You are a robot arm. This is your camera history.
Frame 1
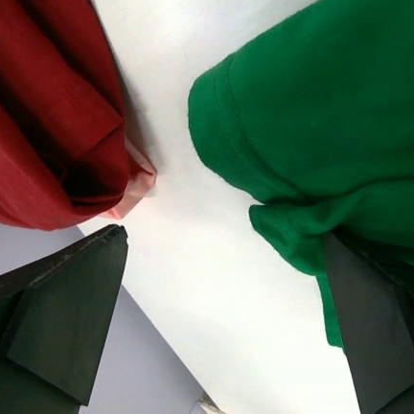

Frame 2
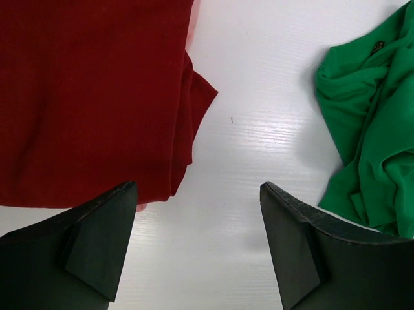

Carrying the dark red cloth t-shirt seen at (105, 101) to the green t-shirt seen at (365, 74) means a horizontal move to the right in the frame.
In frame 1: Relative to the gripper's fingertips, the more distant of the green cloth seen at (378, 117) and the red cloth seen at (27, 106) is the red cloth.
